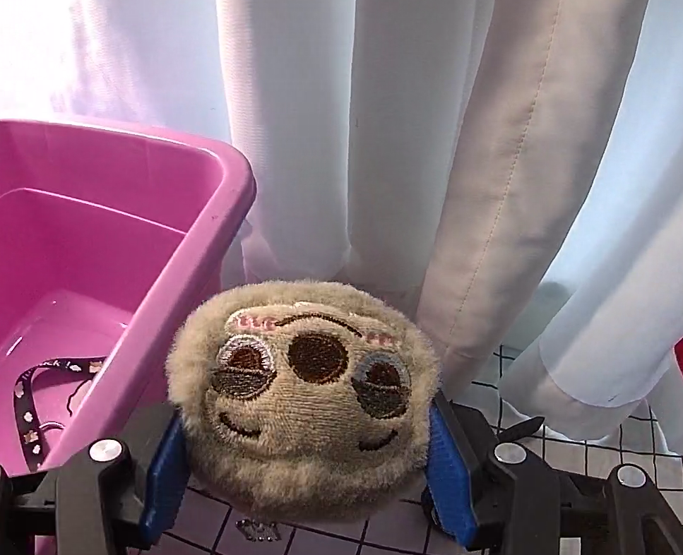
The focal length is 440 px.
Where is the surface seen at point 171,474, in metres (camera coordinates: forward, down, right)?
(0.080, 0.042, -0.035)

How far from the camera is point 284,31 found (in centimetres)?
18.8

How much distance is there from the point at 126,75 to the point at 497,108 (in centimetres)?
21.6

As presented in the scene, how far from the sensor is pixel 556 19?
14.9 cm

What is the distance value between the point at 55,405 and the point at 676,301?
1.492 ft

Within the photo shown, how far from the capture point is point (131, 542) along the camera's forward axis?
62mm

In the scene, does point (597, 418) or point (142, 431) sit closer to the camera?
point (142, 431)

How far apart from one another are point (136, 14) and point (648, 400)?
565mm

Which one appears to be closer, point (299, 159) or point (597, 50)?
point (597, 50)

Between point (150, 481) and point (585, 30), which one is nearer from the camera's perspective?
point (150, 481)

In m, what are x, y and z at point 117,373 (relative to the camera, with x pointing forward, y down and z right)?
(0.131, 0.033, -0.075)

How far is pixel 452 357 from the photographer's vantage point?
30.5cm

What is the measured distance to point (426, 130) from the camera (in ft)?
0.763

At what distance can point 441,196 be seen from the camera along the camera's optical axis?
26.4 centimetres

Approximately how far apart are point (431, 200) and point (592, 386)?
0.191 meters

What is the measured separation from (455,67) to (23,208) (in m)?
0.344

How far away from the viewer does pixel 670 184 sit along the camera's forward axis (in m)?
0.203

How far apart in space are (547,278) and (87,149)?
14.58 inches

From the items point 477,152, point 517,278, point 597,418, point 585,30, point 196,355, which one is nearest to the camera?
point 196,355

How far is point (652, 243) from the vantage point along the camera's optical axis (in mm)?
215

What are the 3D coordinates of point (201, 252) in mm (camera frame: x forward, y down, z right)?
(174, -10, -58)

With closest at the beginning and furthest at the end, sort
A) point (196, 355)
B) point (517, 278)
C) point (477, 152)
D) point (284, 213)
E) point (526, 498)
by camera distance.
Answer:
point (526, 498), point (196, 355), point (477, 152), point (517, 278), point (284, 213)

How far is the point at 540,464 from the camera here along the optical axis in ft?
0.243
